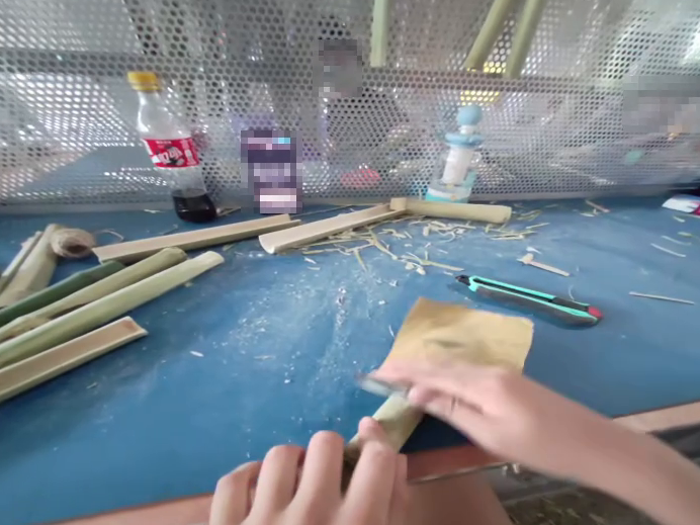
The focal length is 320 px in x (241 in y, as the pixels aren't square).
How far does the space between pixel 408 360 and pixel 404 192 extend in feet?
1.613

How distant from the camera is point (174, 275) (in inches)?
15.14

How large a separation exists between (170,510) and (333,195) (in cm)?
60.1

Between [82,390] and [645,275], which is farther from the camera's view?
[645,275]

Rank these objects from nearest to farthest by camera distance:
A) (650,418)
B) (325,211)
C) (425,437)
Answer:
(425,437) < (650,418) < (325,211)

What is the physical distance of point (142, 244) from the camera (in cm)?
43.0

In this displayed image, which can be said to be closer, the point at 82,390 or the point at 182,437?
the point at 182,437

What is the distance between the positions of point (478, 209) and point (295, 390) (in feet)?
1.625

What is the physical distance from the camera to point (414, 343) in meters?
0.285

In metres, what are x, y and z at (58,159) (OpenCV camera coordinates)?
(-0.733, -0.337, 0.879)

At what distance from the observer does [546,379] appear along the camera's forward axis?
0.857 ft

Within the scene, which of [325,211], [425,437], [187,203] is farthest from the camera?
[325,211]

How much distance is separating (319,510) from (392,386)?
98 millimetres

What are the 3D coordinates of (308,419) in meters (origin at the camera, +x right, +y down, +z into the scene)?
(-0.031, 0.155, 0.221)

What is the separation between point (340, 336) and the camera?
308 mm

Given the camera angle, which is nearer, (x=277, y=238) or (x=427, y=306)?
(x=427, y=306)

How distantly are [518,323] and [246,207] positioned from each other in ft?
1.542

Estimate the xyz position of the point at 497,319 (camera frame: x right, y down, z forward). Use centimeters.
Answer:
(13.8, 7.1, 28.9)

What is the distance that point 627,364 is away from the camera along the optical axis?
279mm

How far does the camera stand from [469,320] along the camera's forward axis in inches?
11.70

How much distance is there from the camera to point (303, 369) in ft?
0.877

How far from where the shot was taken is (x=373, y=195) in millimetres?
647

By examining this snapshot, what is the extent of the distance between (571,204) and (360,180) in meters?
0.451
